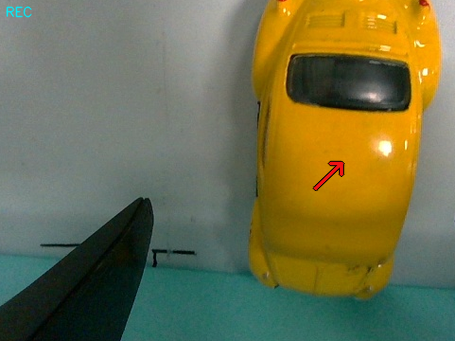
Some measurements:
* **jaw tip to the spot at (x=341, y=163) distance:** 1 inch.
